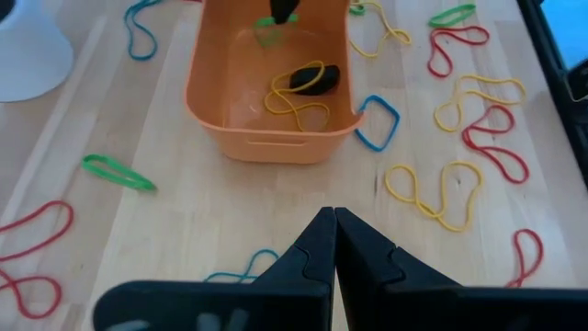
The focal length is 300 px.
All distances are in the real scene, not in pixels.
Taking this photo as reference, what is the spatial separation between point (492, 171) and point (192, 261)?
1.018 ft

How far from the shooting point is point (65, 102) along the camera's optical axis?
1.002ft

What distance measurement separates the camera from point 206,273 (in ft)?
0.82

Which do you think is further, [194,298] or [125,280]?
[125,280]

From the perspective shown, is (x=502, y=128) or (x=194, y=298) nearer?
(x=194, y=298)

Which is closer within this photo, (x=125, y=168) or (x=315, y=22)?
(x=125, y=168)

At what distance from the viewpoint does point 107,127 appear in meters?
0.30

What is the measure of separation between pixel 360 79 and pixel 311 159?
134 millimetres

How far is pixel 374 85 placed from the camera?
0.34 metres

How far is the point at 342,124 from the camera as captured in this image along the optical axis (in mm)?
290

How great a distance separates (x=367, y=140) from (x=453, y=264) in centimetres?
14.1

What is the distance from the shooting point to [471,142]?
1.051 feet

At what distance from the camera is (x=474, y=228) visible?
0.928ft

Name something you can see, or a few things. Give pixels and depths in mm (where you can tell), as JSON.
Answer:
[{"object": "bin", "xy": [266, 138], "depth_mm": 231}, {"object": "band", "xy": [265, 21]}]

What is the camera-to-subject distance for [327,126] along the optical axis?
1.029ft

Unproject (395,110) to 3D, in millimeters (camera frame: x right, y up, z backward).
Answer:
(110, 65, -330)

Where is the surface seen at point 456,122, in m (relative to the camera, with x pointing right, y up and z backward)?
(0.179, 0.052, -0.333)

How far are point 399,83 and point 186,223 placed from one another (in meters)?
0.28
